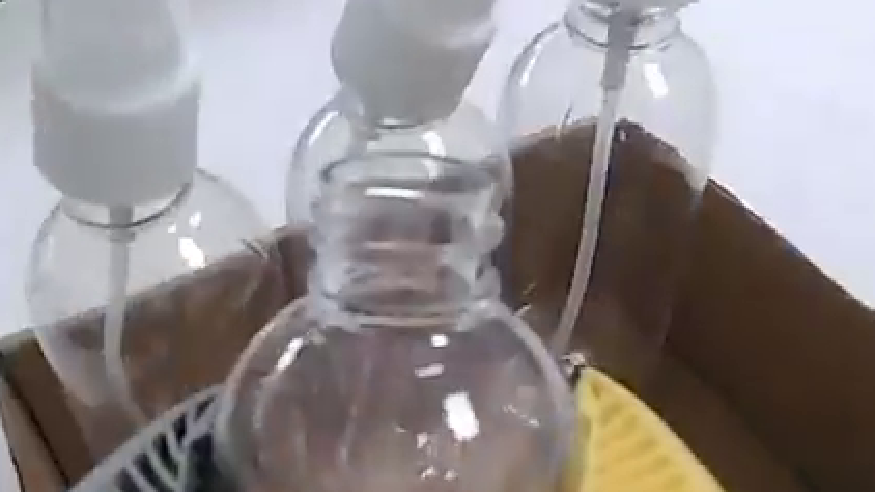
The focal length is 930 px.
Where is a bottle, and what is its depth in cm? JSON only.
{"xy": [394, 424], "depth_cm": 10.1}
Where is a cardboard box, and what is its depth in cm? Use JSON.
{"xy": [861, 459], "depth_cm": 19.1}
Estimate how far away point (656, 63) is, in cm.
16.6
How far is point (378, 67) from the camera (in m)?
0.142
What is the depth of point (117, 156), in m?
0.128
